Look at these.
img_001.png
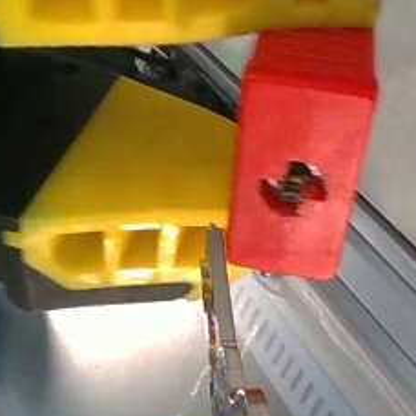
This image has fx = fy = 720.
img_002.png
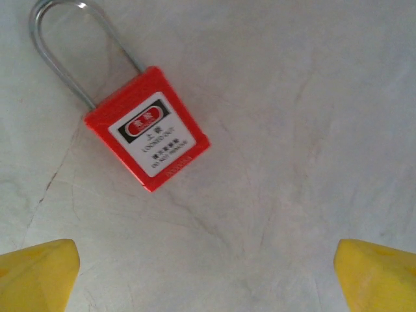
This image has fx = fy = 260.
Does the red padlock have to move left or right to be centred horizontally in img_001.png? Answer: left
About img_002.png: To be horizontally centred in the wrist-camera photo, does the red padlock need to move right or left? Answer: right
